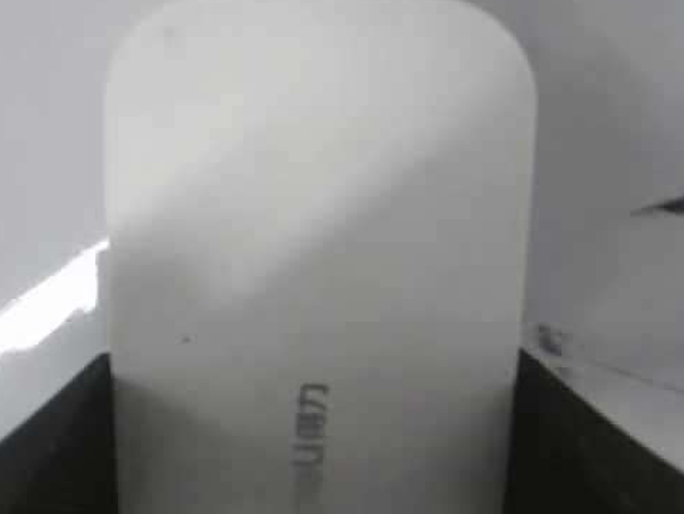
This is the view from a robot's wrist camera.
<question>Does the camera see the eraser at (317,303) at a greater distance than the spot at (81,285)?</question>
<answer>No.</answer>
<question>What's the camera depth reading for the spot at (218,197)? Reply in plain English.</question>
<answer>About 100 mm.</answer>
<question>What's the distance from my viewpoint to the spot at (9,315)? Reply in plain English.</question>
<answer>149 mm.</answer>
<question>What's the distance from my viewpoint to the spot at (555,118)? Reply in plain English.</question>
<answer>Depth: 138 mm.</answer>
<question>depth of the spot at (580,172)
Reply in plain English.</question>
<answer>The spot at (580,172) sits about 141 mm away.</answer>
